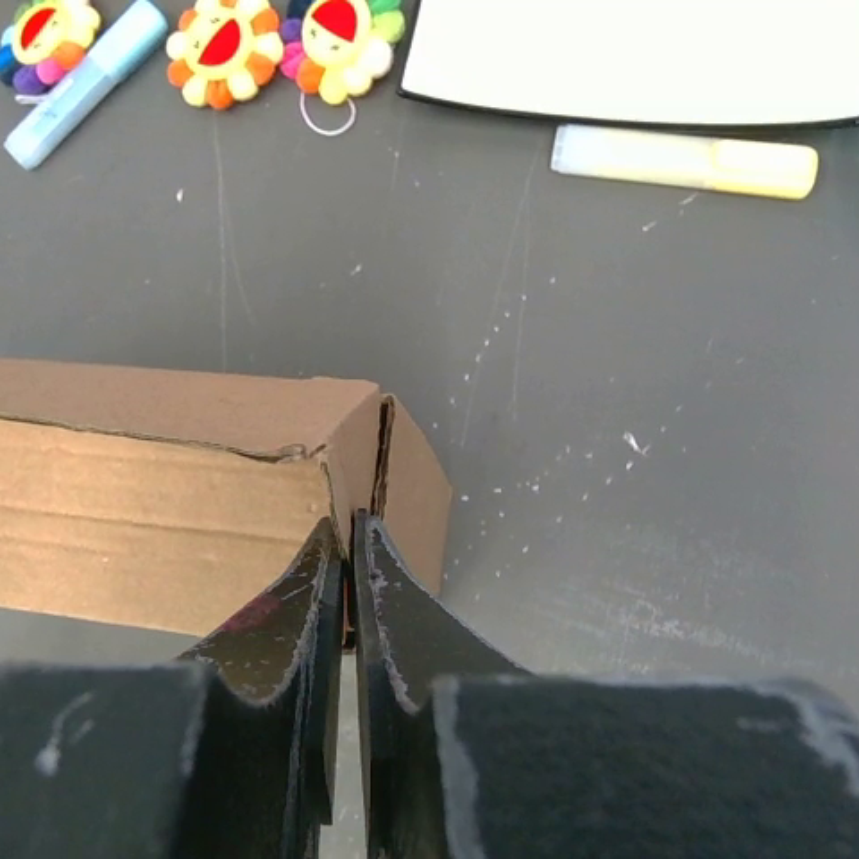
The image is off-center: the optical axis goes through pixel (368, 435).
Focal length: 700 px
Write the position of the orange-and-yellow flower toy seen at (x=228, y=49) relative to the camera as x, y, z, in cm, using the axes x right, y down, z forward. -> (-7.6, -20.8, 37.5)
